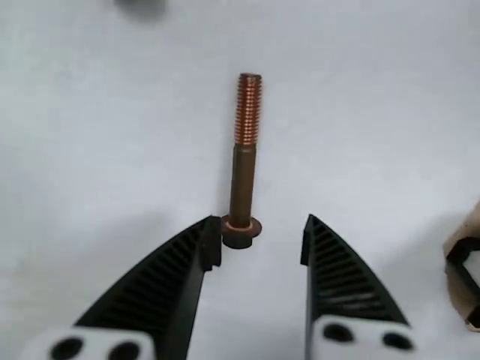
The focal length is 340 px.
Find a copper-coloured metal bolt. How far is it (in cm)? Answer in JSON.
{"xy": [241, 226], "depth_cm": 14.9}
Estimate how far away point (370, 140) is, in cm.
15.4
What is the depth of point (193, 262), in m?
0.107
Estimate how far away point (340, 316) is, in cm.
8.1
